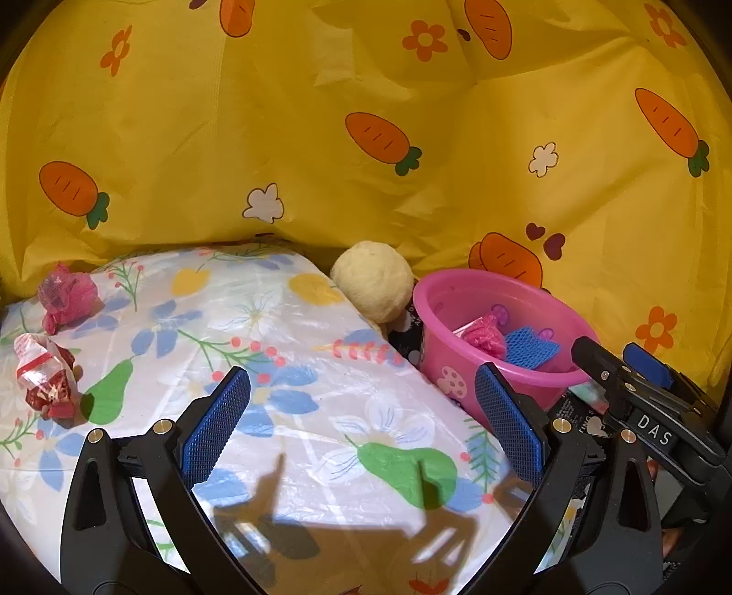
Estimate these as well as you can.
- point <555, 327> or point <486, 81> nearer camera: Point <555, 327>.
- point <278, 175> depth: 36.0 centimetres.
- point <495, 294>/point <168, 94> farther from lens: Point <495, 294>.
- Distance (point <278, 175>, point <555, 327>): 44.9 centimetres.
